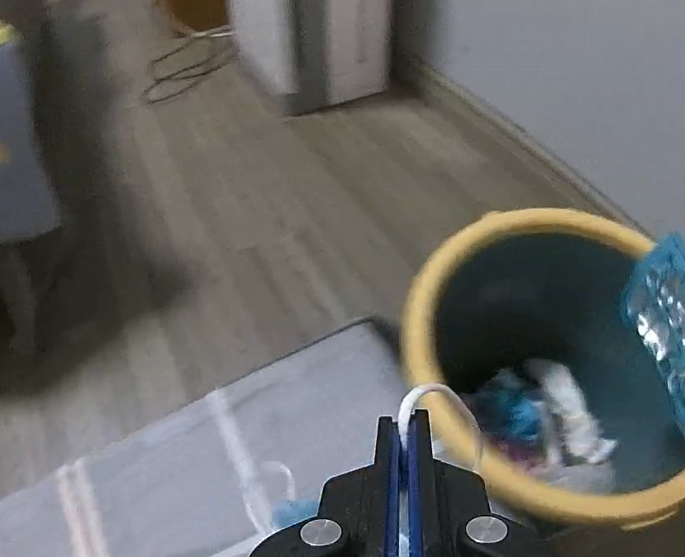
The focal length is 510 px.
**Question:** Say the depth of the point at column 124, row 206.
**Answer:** 849 millimeters.

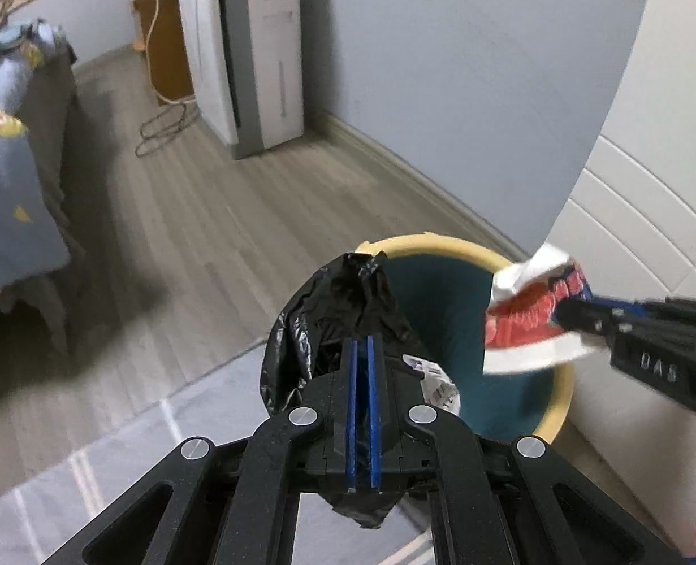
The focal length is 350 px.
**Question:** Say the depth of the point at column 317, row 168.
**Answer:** 873 millimeters.

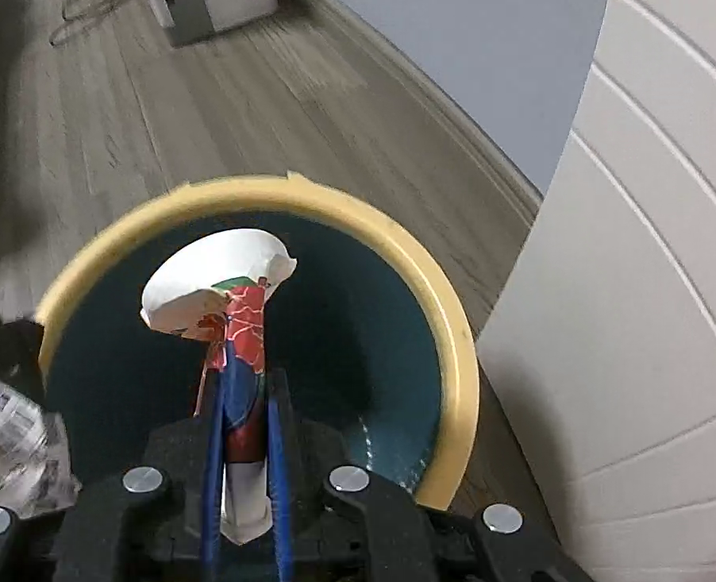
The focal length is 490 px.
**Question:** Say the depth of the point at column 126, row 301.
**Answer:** 302 millimeters.

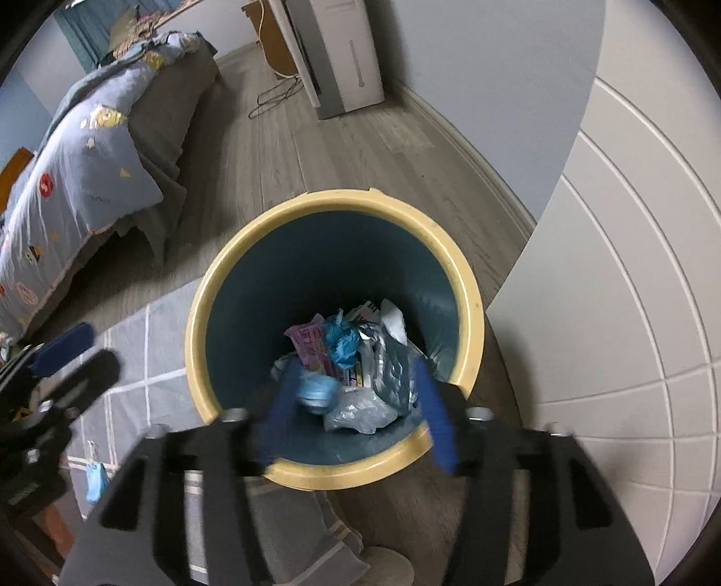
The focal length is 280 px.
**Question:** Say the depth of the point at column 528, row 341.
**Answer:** 291 millimeters.

